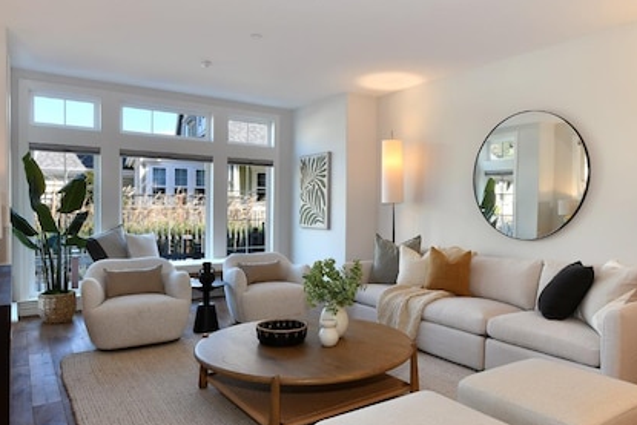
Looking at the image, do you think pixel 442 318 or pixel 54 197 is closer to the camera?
pixel 442 318

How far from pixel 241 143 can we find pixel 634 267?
5.18 m

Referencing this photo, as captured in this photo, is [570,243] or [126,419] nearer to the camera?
[126,419]

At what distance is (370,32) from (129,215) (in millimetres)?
3872

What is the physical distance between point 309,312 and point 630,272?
3.05 metres

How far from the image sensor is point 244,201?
6.97m

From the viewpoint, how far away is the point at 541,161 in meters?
4.08

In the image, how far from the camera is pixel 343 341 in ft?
10.2

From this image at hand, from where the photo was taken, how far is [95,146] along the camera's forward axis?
19.5 ft

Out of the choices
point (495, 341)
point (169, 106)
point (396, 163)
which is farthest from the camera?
point (169, 106)

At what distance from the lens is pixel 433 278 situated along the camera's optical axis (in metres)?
4.31

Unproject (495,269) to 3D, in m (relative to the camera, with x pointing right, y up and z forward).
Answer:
(1.60, -0.51, 4.13)

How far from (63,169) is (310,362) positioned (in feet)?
14.8

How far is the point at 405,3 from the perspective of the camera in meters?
3.37

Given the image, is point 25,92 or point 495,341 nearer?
point 495,341

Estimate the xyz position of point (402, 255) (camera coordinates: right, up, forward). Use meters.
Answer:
(0.86, -0.43, 4.68)

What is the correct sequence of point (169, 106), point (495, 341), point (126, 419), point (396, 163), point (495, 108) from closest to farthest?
point (126, 419)
point (495, 341)
point (495, 108)
point (396, 163)
point (169, 106)

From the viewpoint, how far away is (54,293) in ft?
17.0

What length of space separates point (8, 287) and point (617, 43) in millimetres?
4625

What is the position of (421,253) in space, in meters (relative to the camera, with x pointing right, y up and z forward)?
(1.10, -0.44, 4.93)

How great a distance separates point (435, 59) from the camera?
4.56 m

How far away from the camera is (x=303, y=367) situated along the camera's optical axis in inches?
104

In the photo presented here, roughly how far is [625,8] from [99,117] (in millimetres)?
5513
